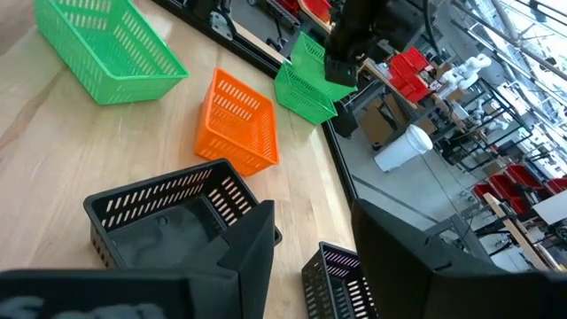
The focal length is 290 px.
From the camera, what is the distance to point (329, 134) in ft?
2.28

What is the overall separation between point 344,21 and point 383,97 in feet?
11.82

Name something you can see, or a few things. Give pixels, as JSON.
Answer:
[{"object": "orange mesh basket", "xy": [236, 120]}]

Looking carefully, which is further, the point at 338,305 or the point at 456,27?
the point at 456,27

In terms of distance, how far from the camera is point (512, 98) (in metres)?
3.89

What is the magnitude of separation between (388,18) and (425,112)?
3185 mm

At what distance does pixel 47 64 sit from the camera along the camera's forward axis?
0.31 metres

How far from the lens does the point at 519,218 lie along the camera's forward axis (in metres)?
2.46

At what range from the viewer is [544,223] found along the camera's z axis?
2354mm

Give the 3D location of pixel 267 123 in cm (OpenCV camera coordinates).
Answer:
(-2.7, -6.0, 45.6)

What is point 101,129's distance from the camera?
30.2 cm

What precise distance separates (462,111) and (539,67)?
1430mm

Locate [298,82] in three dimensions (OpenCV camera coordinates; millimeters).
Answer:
(30, -171, 623)

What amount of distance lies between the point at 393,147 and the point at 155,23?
317.2 centimetres

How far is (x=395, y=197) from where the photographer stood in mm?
3129

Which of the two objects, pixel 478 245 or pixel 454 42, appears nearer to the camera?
pixel 478 245

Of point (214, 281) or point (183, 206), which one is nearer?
point (214, 281)

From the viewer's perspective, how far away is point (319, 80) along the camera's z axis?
0.62m
